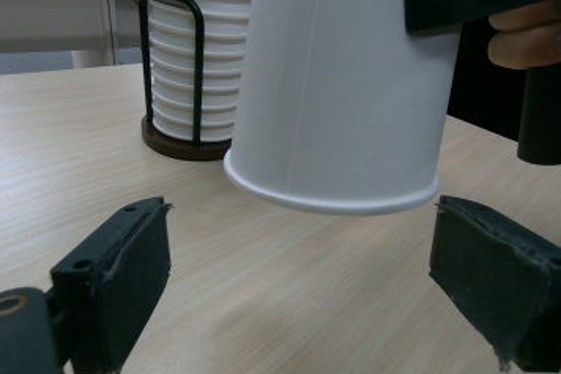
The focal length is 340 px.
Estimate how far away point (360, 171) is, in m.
0.110
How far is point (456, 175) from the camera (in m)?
0.358
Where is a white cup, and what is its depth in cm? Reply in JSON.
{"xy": [347, 79], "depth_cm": 10.0}
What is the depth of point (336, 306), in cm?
19.8
